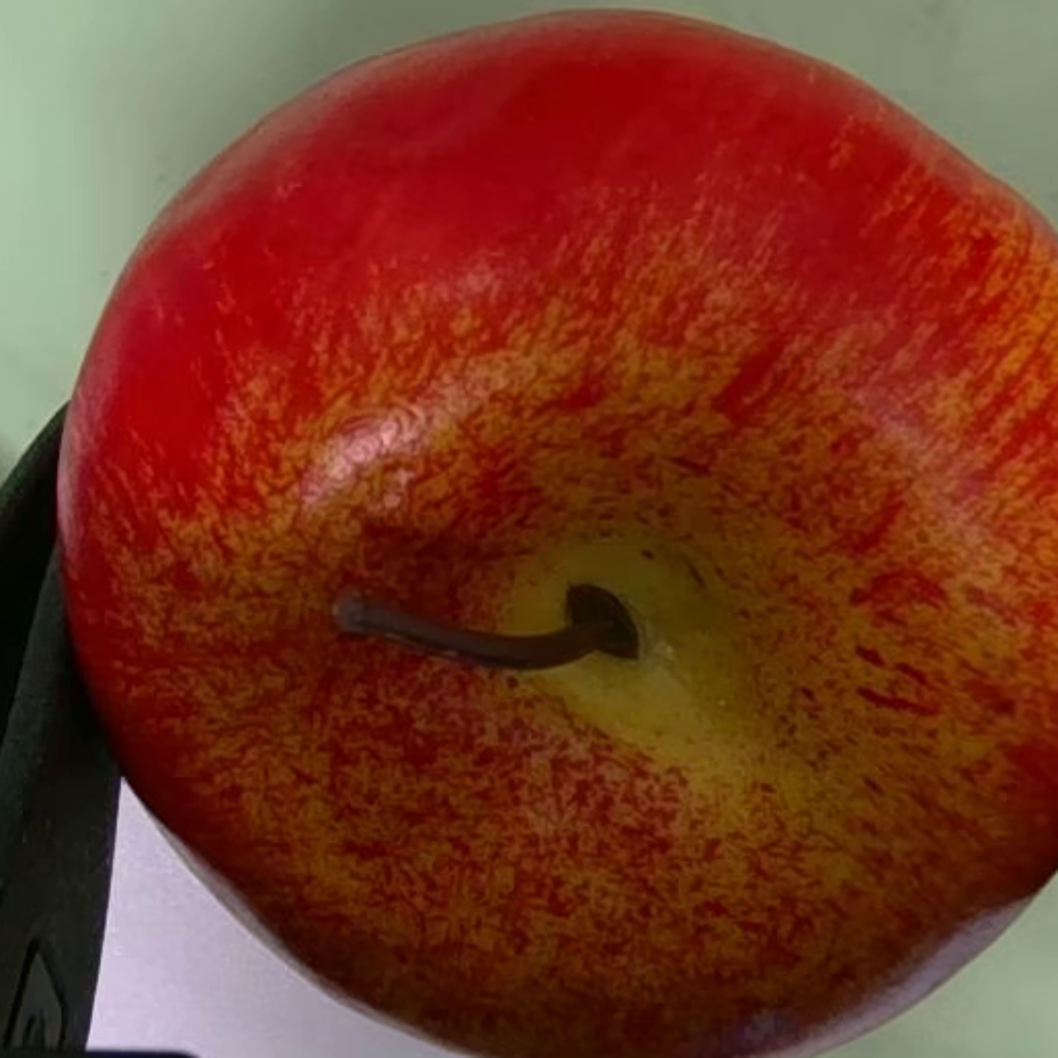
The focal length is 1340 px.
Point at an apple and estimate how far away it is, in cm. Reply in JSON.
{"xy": [607, 472], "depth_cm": 7.3}
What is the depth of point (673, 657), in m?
0.079
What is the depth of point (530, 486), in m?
0.073
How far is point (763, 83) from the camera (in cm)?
7.5
